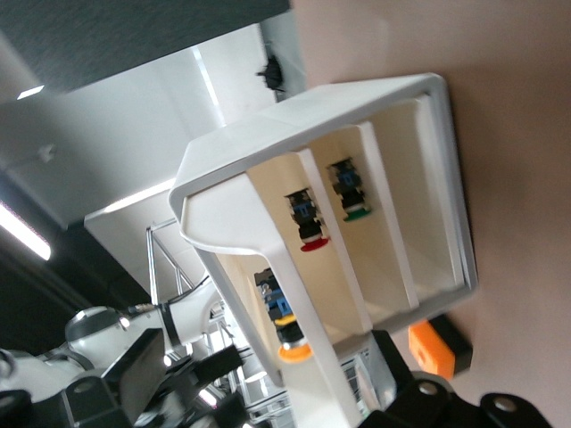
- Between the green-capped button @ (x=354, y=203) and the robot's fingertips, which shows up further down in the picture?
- The robot's fingertips.
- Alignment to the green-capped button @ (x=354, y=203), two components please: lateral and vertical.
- 3.7 in to the right; 2.2 in up.
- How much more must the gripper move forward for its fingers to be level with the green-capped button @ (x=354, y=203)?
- Around 11.3 in.
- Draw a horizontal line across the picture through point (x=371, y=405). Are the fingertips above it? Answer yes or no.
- Yes.
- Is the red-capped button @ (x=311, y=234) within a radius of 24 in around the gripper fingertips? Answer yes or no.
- Yes.
